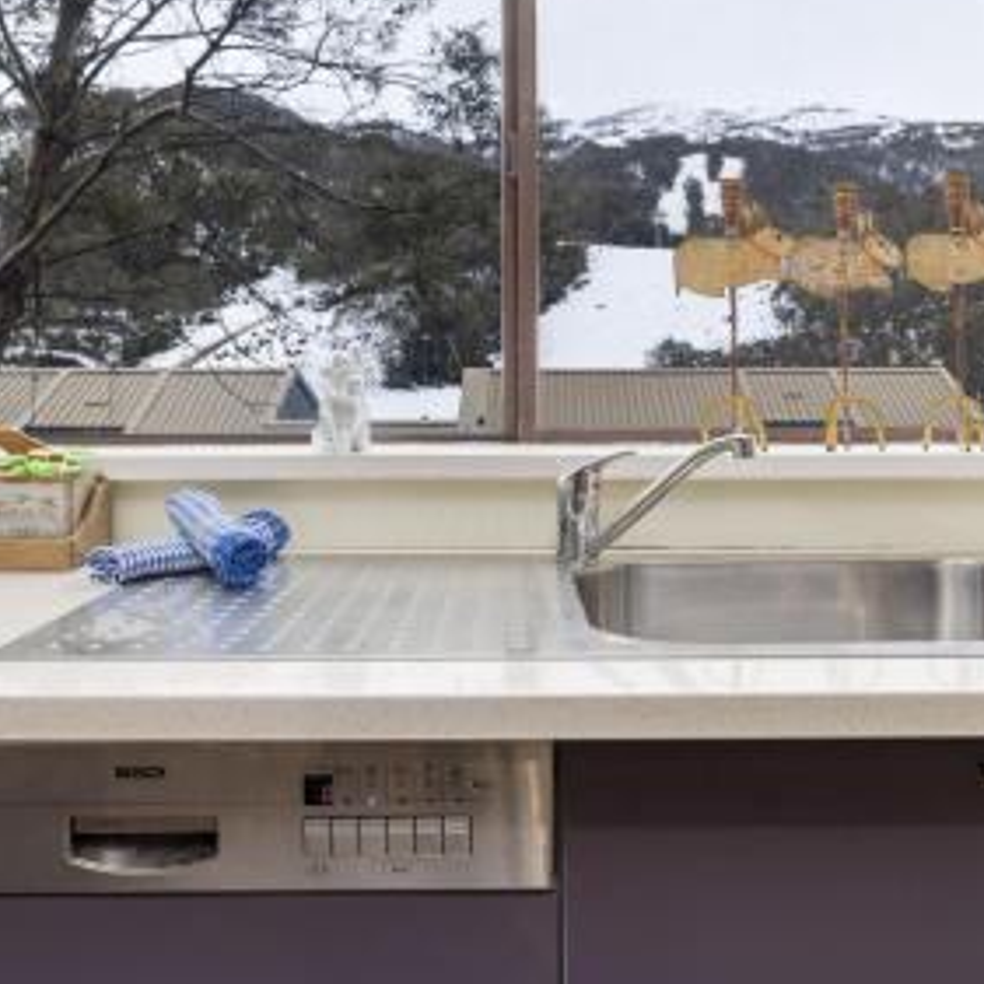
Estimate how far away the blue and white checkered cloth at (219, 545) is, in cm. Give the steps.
Edge pixels: (165, 502), (288, 541)
Real size ≈ 14.4 cm
Apparent size = √((288 - 165)² + (541 - 502)²) = 129 px
Focal length ≈ 1350 px
Distance = focal length · real size / apparent size = 1350 · 14.4 / 129 = 150.7 cm
